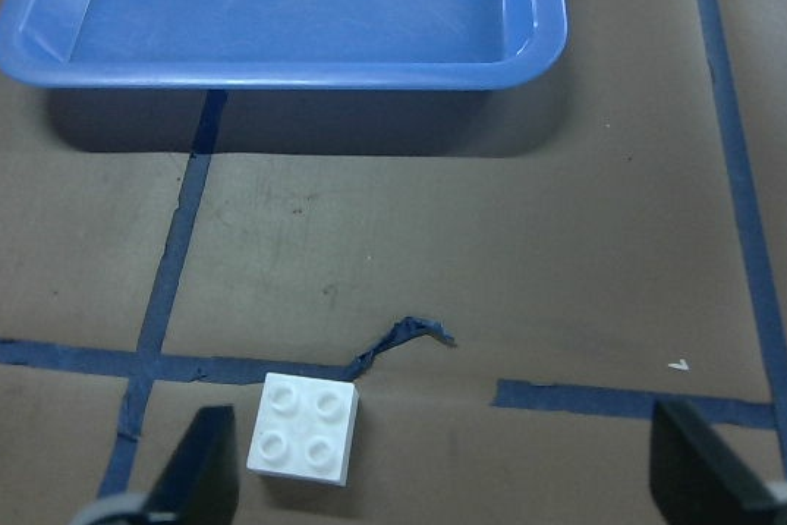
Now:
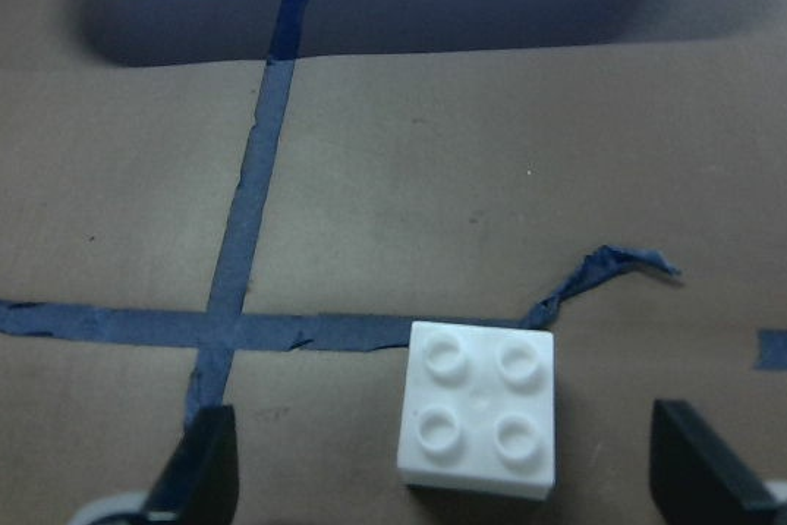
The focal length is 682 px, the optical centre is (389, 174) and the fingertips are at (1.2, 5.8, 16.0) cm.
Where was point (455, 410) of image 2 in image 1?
[285, 433]
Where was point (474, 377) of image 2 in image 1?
[300, 412]
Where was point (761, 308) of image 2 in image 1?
[502, 365]
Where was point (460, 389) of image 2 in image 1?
[291, 419]
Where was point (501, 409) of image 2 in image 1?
[314, 433]
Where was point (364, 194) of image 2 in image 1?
[253, 268]
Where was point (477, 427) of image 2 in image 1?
[297, 443]
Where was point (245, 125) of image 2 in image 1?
[171, 207]
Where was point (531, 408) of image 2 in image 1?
[333, 432]
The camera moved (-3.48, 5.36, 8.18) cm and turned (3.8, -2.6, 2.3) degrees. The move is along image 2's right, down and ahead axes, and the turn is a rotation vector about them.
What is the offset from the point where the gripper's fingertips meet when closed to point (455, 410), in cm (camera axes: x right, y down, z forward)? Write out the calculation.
Same point in image 1: (285, 433)
Lens distortion: small
With the camera's turn undone = (285, 433) rotated by (-3.8, 2.6, -2.3) degrees = (326, 488)
Parallax in x = 326 − 455 = -129 px
Pixels from centre = 326 − 389 = -63 px
Depth = (focal length × move right − pixels from centre × move ahead) ÷ parallax = (682 × (-3.48) − (-63) × 8.18) ÷ (-129) = (-2373.36 − (-515.34)) ÷ (-129) = -1858.02 ÷ (-129) = 14.4 cm
Right of the camera = (x − centre x) × depth ÷ focal length = (455 − 389) × 14.4 ÷ 682 = 1.4 cm
Down from the camera = (y − centre y) × depth ÷ focal length = (410 − 174) × 14.4 ÷ 682 = 5.0 cm
From the fingertips = (right, down, depth) − fingertips = (1.4, 5.0, 14.4) − (1.2, 5.8, 16.0) = (0.2, -0.8, -1.6) cm
Would closing now pinch that exact spot? yes
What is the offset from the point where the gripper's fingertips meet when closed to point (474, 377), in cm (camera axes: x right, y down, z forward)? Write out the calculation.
Same point in image 1: (300, 412)
Lens distortion: small
With the camera's turn undone = (300, 412) rotated by (-3.8, 2.6, -2.3) degrees = (340, 466)
Parallax in x = 340 − 474 = -134 px
Pixels from centre = 340 − 389 = -49 px
Depth = (focal length × move right − pixels from centre × move ahead) ÷ parallax = (682 × (-3.48) − (-49) × 8.18) ÷ (-134) = (-2373.36 − (-400.82)) ÷ (-134) = -1972.54 ÷ (-134) = 14.7 cm
Right of the camera = (x − centre x) × depth ÷ focal length = (474 − 389) × 14.7 ÷ 682 = 1.8 cm
Down from the camera = (y − centre y) × depth ÷ focal length = (377 − 174) × 14.7 ÷ 682 = 4.4 cm
From the fingertips = (right, down, depth) − fingertips = (1.8, 4.4, 14.7) − (1.2, 5.8, 16.0) = (0.6, -1.4, -1.3) cm
Would closing now pinch that exact spot? maybe
